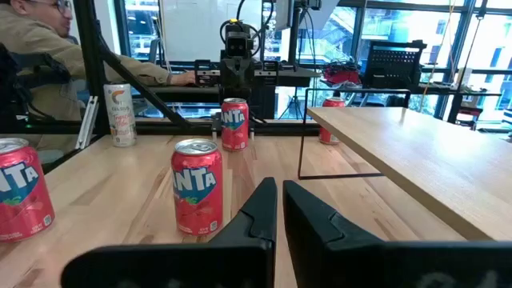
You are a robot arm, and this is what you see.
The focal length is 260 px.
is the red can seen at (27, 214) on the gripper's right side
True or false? False
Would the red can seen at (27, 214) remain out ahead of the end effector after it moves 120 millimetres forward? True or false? True
